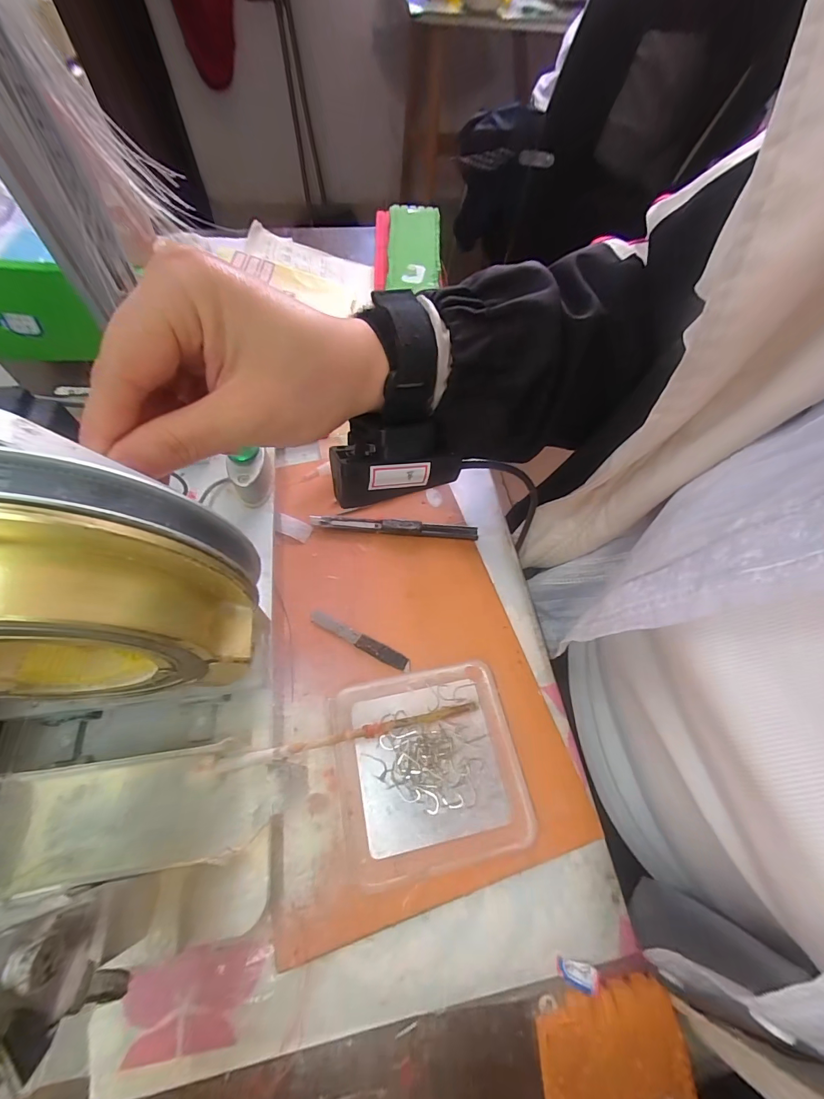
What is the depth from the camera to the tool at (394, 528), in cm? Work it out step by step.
Edge pixels: (309, 521), (478, 534)
Physical size across the view: about 13.8 cm
Apparent size = sqrt((478 - 309)^2 + (534 - 521)^2) = 169 px
Focal length: about 410 px
Distance from the camera = focal length * physical size / apparent size = 410 * 13.8 / 169 = 33.5 cm
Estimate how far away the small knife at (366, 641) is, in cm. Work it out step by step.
Edge pixels: (311, 616), (410, 667)
Physical size across the view: about 8.0 cm
Apparent size = sqrt((410 - 311)^2 + (667 - 616)^2) = 111 px
Distance from the camera = focal length * physical size / apparent size = 410 * 8.0 / 111 = 29.5 cm
